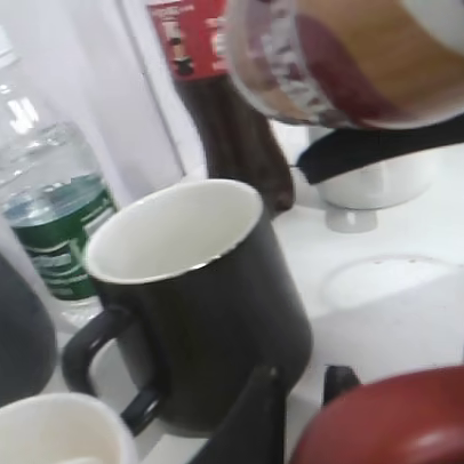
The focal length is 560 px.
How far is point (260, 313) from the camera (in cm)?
20.2
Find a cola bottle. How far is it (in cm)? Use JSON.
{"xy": [242, 151], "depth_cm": 29.4}
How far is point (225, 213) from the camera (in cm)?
22.2
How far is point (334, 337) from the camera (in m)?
0.241
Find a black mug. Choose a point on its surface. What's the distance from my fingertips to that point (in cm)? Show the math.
Where the fingertips would meet: pixel (303, 421), depth: about 12.0 cm
Black mug: pixel (165, 313), depth: about 18.7 cm
Forward = object depth - fingertip depth = 18.7 - 12.0 = 6.7 cm
Right of the fingertips: about -4.4 cm
Down from the fingertips: about -1.6 cm
Total distance = sqrt(forward^2 + right^2 + down^2) = sqrt(6.7^2 + (-4.4)^2 + (-1.6)^2) = 8.2 cm
